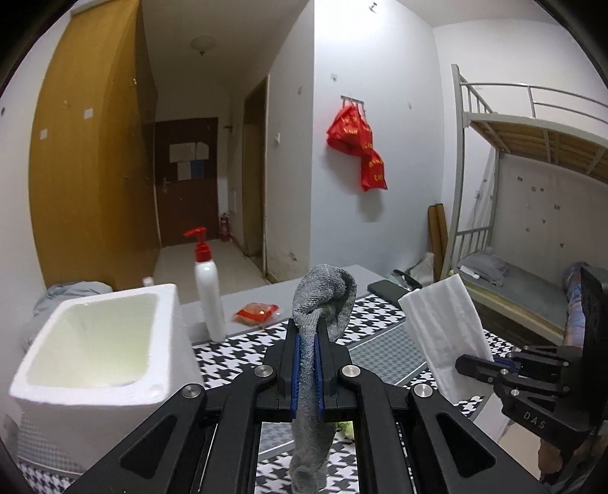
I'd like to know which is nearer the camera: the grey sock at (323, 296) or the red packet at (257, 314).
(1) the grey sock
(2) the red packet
(1)
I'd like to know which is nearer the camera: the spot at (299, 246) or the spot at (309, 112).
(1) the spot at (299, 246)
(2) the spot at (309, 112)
(2)
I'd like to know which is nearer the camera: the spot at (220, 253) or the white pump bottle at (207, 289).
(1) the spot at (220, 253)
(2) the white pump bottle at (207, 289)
(2)
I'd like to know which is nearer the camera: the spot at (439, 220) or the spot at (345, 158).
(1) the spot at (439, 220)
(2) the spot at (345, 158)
(2)
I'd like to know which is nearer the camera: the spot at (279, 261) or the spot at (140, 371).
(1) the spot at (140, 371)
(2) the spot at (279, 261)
(1)
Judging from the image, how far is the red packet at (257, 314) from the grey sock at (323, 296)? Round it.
1 ft
